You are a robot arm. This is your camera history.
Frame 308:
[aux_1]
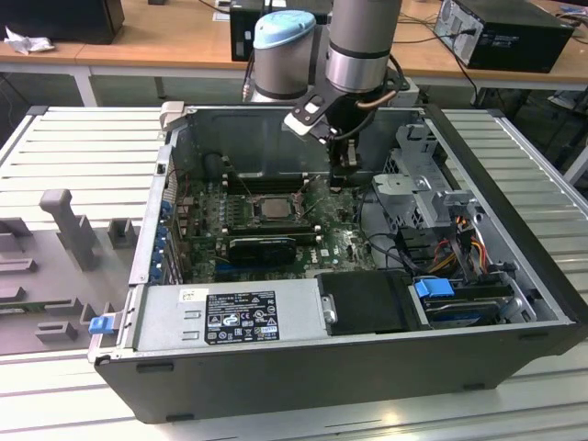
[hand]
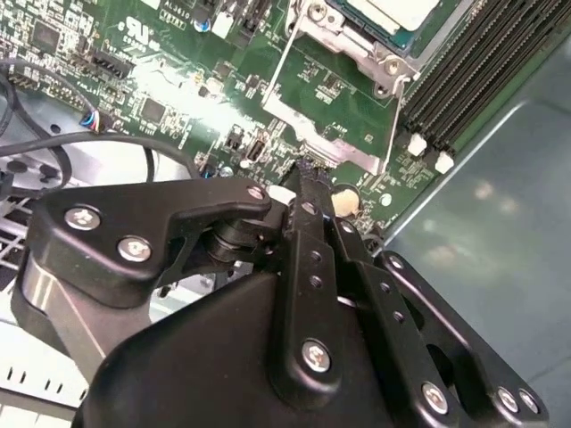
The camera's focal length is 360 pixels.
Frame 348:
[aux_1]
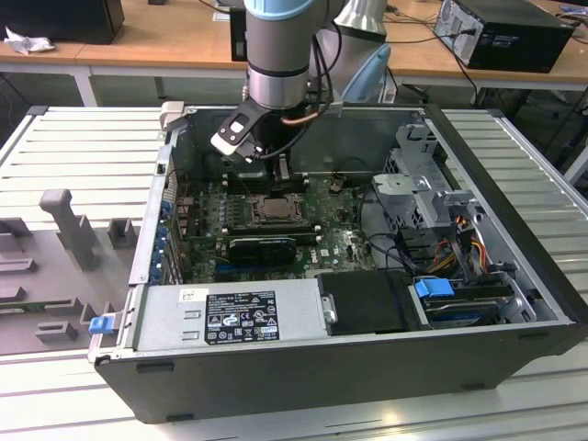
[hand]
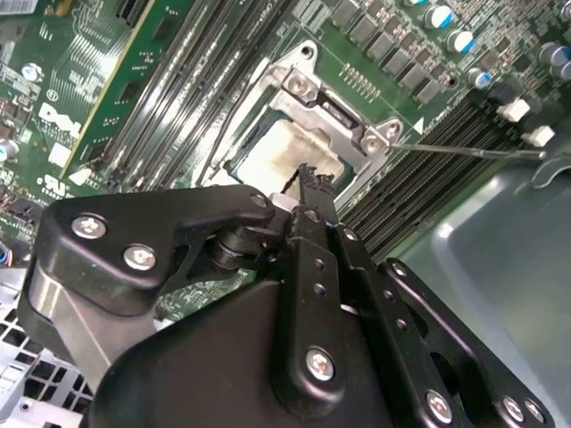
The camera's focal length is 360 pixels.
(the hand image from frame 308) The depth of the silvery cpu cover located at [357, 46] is 172 mm.
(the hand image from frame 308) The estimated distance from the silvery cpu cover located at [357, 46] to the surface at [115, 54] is 121 mm.
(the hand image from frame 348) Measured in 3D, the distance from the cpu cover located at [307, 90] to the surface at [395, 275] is 92 mm.
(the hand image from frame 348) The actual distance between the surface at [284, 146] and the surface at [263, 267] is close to 76 mm.
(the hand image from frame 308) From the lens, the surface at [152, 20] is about 169 mm away.
